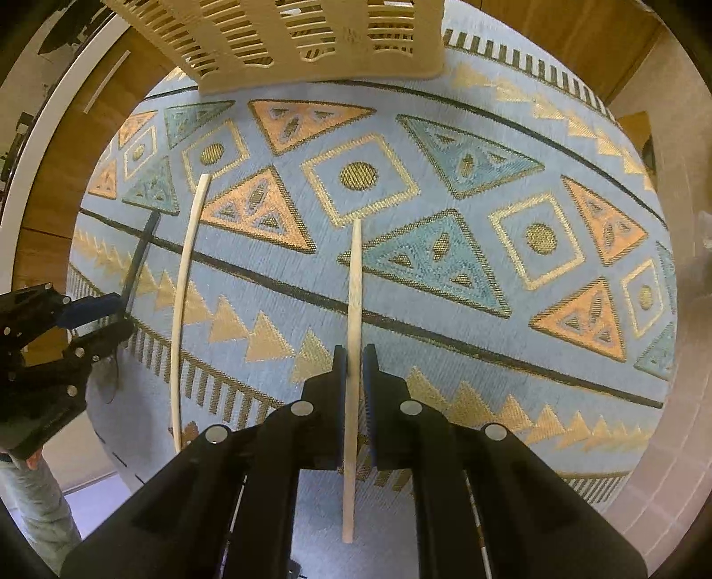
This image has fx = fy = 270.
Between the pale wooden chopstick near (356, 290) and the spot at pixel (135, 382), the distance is 7.3 in.
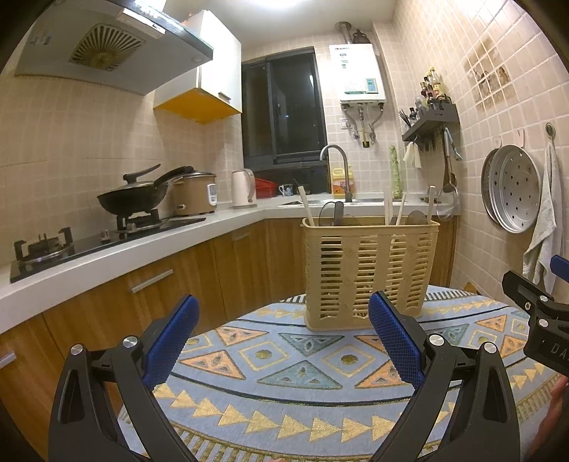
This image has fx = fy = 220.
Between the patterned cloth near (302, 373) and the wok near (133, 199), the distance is 29.3 in.
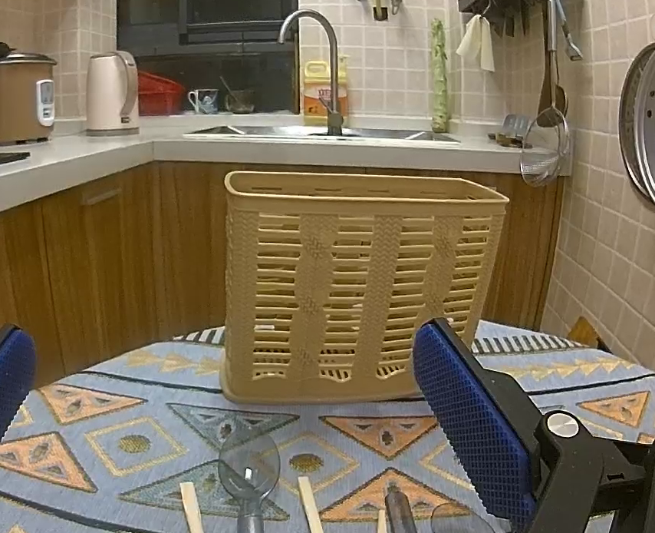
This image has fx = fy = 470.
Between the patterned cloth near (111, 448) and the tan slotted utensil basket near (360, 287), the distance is 7.1 in.
